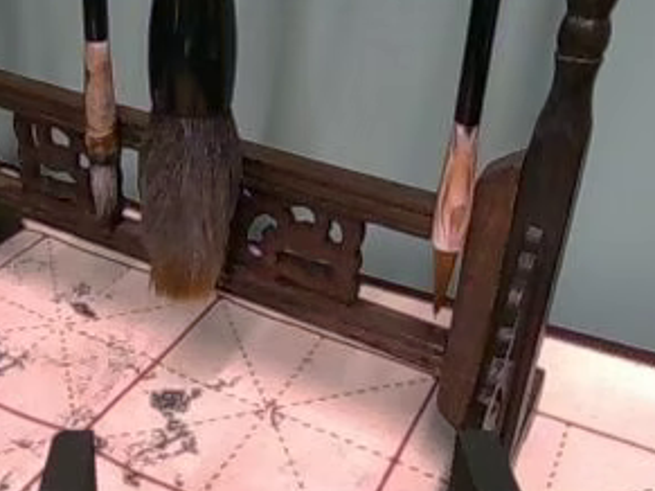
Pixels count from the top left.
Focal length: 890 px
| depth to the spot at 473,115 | 8.9 in |
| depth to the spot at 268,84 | 15.3 in |
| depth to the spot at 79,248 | 15.9 in |
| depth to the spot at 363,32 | 14.2 in |
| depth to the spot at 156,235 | 10.6 in |
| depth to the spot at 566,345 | 14.5 in |
